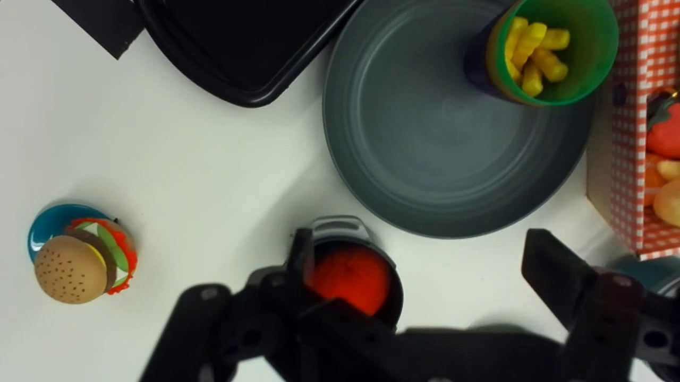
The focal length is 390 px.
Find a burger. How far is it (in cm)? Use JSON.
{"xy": [71, 271], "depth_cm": 33.6}
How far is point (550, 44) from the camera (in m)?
0.30
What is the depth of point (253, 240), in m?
0.41
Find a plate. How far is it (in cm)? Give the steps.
Pixel: (435, 143)
Opposite edges: (323, 119), (592, 119)
Span in pixels = 592 - 323 = 269 px
True span ~ 25.7 cm
Depth = focal length * true span / span in pixels = 390 * 25.7 / 269 = 37.3 cm
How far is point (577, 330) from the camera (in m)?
0.09
